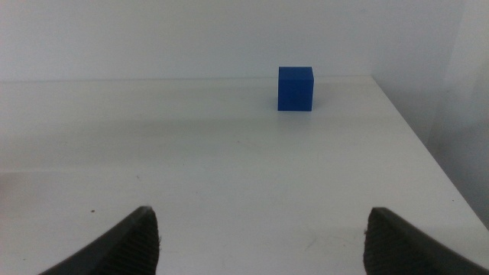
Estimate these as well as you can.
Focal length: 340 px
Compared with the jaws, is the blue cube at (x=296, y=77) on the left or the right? right
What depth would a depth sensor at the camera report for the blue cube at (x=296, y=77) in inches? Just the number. 19.5
